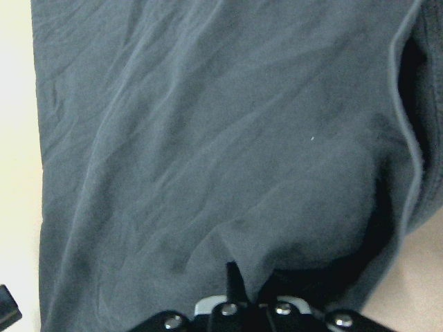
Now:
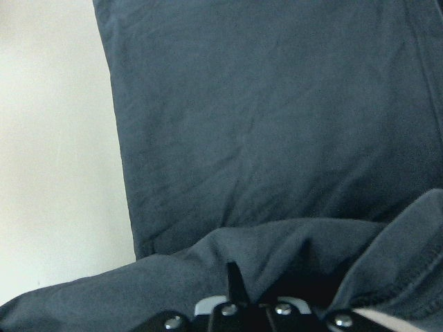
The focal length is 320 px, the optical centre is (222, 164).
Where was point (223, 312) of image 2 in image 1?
on the gripper
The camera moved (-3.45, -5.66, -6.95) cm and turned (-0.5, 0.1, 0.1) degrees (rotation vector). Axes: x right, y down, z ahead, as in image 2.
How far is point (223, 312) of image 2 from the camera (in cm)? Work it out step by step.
Same point in image 1: it moves with the camera, so can't triangulate
Depth by eye ~ 10.8 cm
